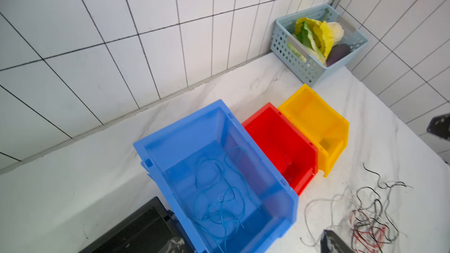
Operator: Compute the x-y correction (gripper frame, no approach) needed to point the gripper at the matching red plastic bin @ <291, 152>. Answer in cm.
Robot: 11.0cm right, then 8.9cm down
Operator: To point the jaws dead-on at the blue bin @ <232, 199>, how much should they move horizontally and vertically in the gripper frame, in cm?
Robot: 2.1cm left, then 14.9cm down
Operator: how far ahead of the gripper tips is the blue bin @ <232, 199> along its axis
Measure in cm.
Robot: 19.3cm
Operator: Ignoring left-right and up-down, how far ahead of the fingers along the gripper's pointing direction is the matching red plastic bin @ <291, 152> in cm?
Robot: 27.0cm
